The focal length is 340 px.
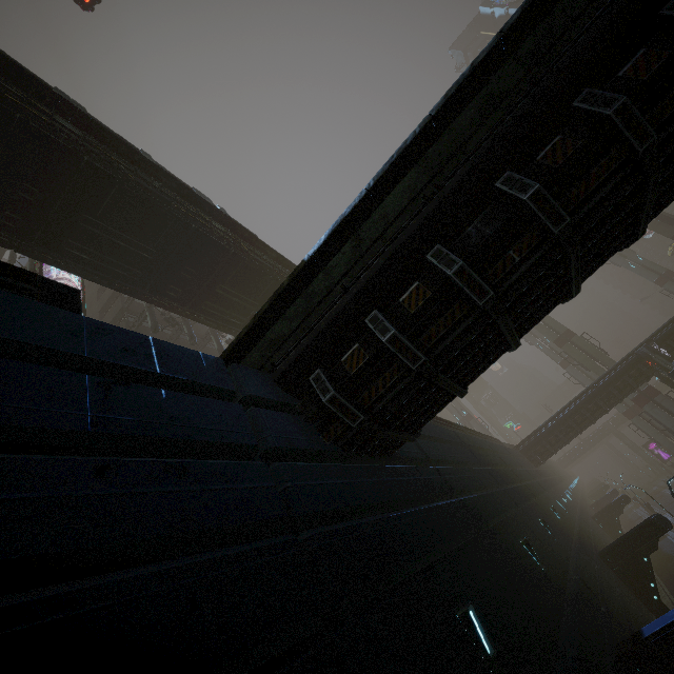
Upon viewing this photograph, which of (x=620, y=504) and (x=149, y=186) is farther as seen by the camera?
(x=620, y=504)

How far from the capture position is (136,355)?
3938 mm

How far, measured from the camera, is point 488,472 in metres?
13.2

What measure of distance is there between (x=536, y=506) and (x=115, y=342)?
1952 centimetres

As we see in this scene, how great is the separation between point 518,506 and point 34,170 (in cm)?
2072

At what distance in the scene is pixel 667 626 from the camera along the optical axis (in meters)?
7.48

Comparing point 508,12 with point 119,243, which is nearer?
point 119,243

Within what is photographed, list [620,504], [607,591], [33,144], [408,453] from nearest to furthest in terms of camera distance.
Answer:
[408,453] → [33,144] → [607,591] → [620,504]

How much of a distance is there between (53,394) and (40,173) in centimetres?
1287

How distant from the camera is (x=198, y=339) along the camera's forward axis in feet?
97.3

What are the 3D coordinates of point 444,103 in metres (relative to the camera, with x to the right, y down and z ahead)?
(1.47, -3.18, 4.59)

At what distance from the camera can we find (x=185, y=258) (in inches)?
617

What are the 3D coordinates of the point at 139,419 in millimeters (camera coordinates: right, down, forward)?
(-1924, 805, 3283)

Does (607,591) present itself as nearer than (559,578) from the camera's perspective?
No

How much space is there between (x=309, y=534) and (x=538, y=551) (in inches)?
420

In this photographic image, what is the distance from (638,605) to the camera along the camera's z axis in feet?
49.0

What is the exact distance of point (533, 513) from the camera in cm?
1464

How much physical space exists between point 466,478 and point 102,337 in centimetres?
1012

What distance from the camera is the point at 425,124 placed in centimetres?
466

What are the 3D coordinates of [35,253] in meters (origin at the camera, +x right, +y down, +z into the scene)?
(-11.93, -3.31, 13.32)

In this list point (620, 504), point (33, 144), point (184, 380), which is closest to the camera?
point (184, 380)

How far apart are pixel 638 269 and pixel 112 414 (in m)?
60.9

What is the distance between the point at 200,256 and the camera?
52.3ft
